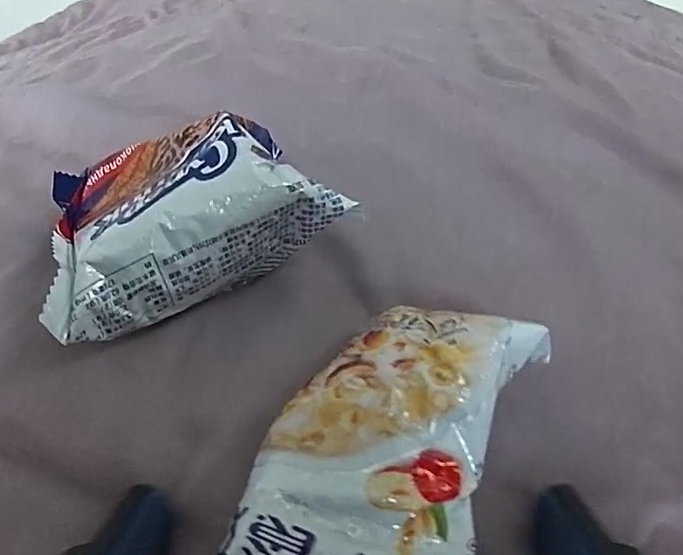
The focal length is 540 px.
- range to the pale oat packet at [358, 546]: 79 mm
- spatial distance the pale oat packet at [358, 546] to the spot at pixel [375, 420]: 24 mm
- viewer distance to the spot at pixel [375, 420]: 96 mm
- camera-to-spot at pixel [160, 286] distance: 132 mm
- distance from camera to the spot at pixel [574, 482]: 106 mm
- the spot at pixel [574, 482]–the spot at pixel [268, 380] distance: 76 mm
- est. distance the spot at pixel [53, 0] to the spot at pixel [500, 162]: 1488 mm
